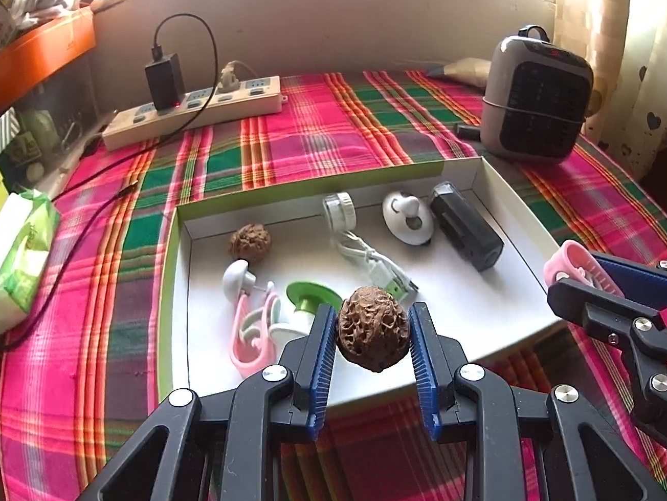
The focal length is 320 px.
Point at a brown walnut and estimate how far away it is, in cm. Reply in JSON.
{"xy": [374, 330], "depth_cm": 9.8}
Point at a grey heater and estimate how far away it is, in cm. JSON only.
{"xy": [540, 99], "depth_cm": 25.5}
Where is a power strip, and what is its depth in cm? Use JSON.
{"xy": [192, 109], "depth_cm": 31.9}
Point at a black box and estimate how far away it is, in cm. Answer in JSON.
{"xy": [466, 232], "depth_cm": 20.3}
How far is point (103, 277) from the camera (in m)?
0.180
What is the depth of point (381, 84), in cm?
44.2
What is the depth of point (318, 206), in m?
0.227
